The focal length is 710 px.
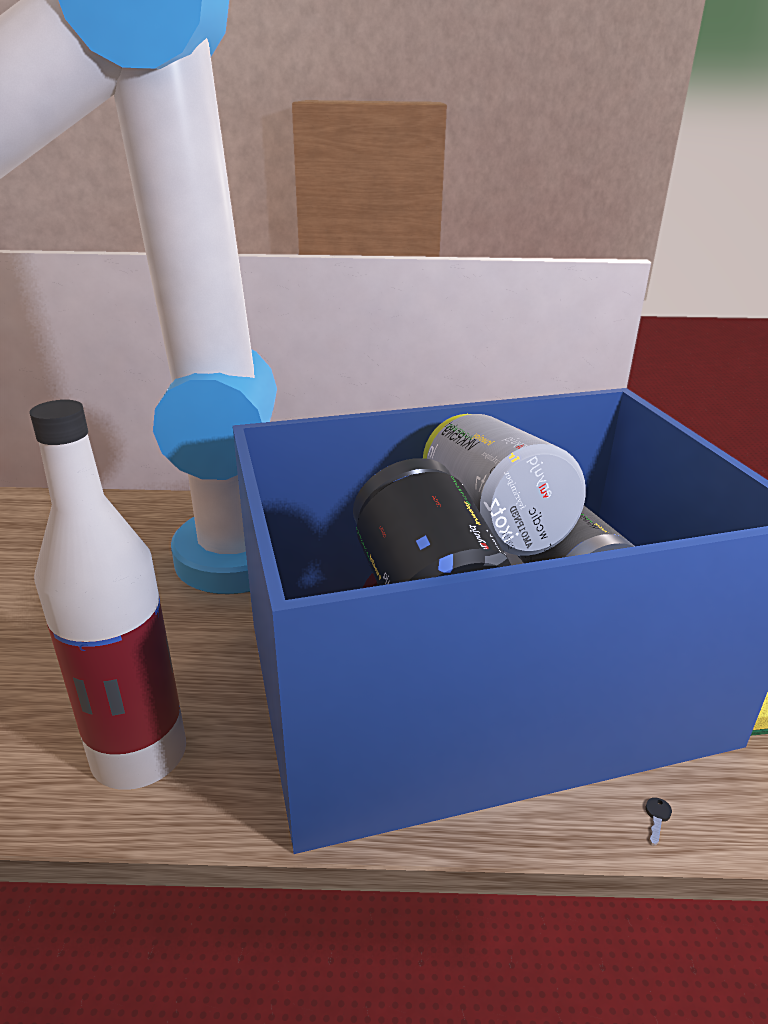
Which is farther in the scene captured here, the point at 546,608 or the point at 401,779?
the point at 401,779

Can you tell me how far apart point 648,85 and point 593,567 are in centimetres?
518.1

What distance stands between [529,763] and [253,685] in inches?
10.21

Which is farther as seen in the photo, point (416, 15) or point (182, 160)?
point (416, 15)

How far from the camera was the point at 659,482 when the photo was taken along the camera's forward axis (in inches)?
25.62

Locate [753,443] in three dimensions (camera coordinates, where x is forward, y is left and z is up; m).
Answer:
(3.281, -1.702, 0.315)

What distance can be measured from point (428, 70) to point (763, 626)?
12.631 ft

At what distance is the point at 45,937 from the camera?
135.1 cm

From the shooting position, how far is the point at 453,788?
518 millimetres

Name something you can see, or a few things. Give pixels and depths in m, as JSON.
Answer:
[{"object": "key", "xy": [657, 816], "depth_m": 0.534}, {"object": "jar", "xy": [512, 480], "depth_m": 0.495}]

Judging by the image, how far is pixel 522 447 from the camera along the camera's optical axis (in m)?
0.496

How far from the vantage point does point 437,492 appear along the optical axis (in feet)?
1.507

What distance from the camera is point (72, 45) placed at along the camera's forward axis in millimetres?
520

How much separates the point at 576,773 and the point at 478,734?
0.110 meters

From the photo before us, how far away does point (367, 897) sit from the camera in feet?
4.675

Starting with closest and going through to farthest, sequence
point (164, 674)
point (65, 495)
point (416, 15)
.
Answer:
1. point (65, 495)
2. point (164, 674)
3. point (416, 15)

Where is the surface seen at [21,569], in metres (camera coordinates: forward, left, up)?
(0.801, 0.407, -0.065)

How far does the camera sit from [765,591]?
0.499m
